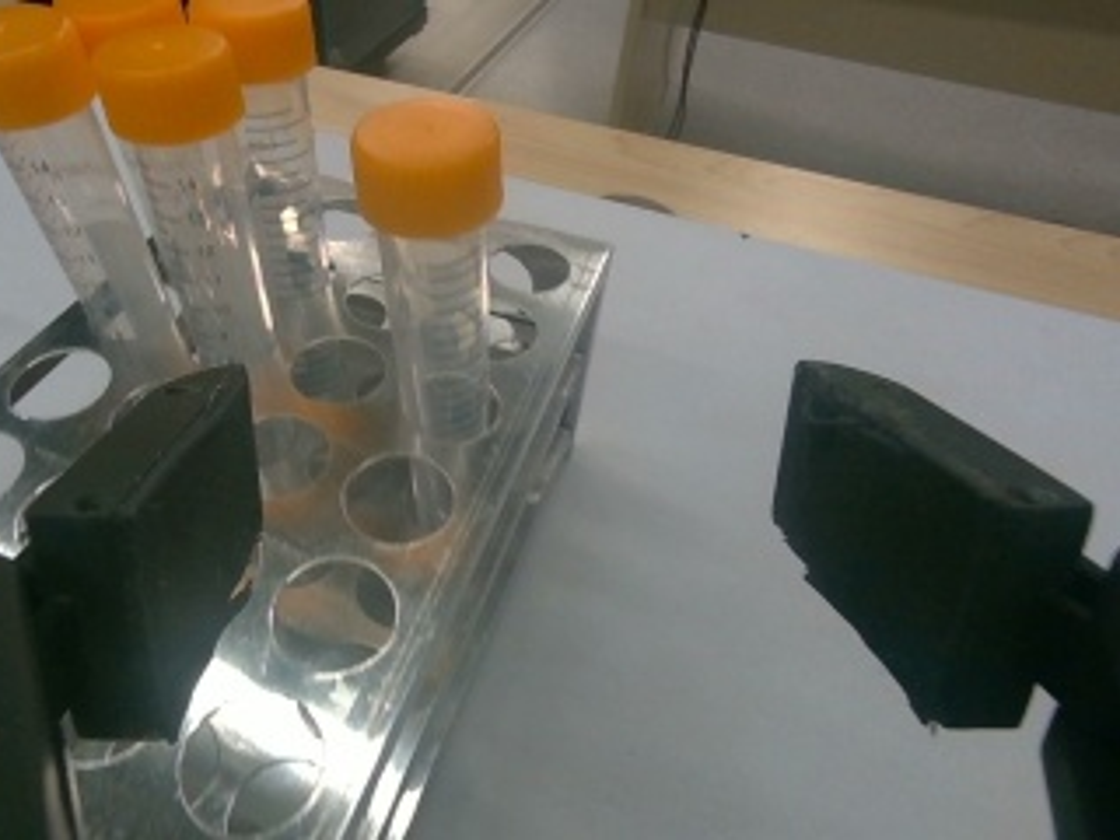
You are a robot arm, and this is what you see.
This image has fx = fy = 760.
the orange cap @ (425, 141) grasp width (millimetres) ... 19
